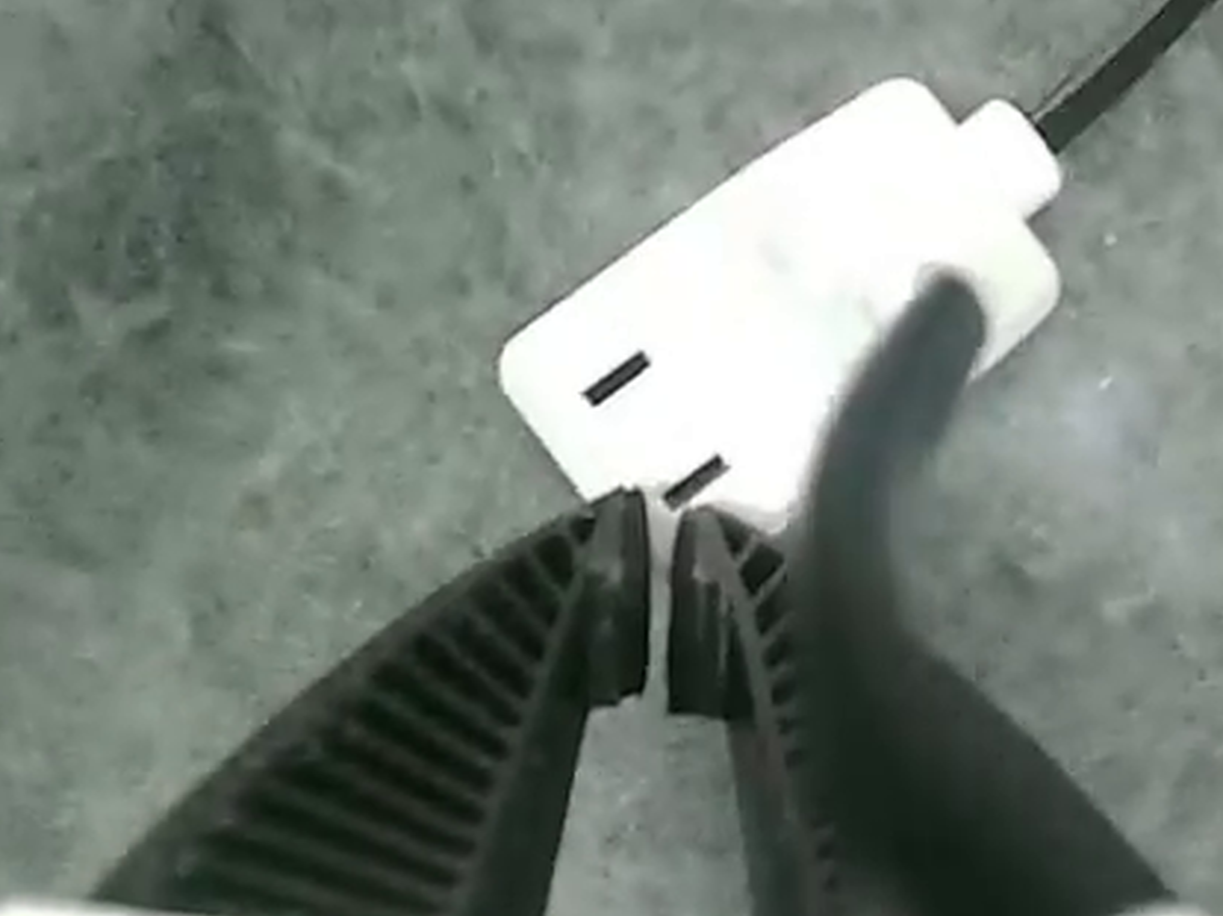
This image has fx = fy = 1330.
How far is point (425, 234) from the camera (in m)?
0.147
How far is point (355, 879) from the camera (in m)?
0.081
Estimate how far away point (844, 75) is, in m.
0.156
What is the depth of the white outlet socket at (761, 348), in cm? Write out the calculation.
Real size ≈ 6.6 cm
Edges: (575, 486), (1042, 142)
Size in pixels = √((1042 - 575)² + (486 - 142)²) = 580 px
Depth = focal length × real size / size in pixels = 1330 × 6.6 / 580 = 15.1 cm
